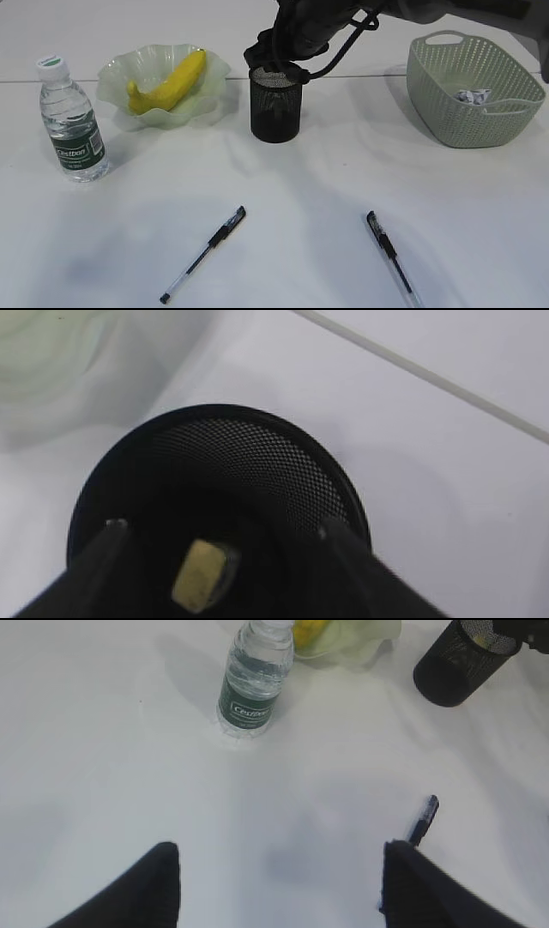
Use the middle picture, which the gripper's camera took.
- What forward advance puts the fingertips level with the eraser @ (200, 576), in centimeters? Leave out the unit.
= 7.1
- how much left or right till im lined up with the eraser @ (200, 576)
[centimeters] Leave out the unit. Count right as positive.
= -0.7
